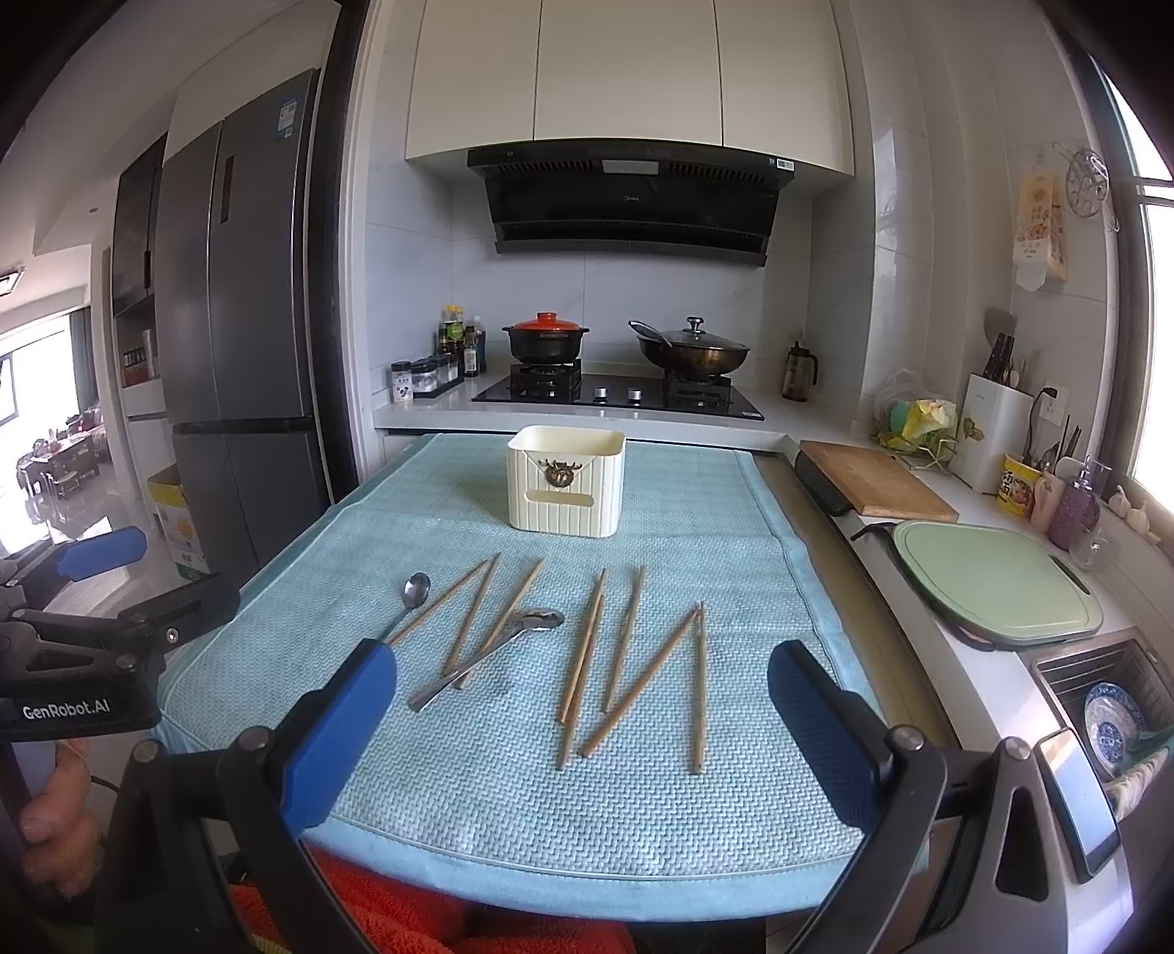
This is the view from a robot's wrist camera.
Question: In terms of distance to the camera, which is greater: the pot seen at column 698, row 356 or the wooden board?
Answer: pot

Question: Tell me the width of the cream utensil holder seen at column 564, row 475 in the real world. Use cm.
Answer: 16

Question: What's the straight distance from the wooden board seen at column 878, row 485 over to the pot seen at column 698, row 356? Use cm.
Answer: 61

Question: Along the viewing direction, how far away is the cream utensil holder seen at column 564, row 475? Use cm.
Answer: 62

